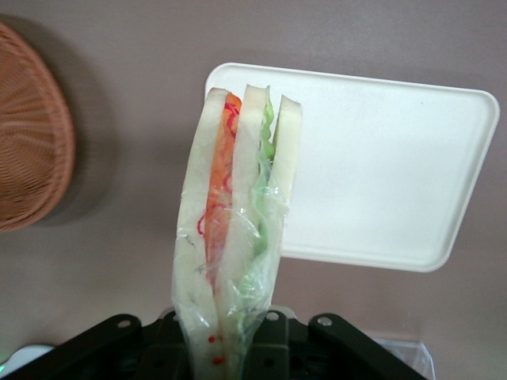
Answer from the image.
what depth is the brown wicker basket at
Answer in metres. 0.428 meters
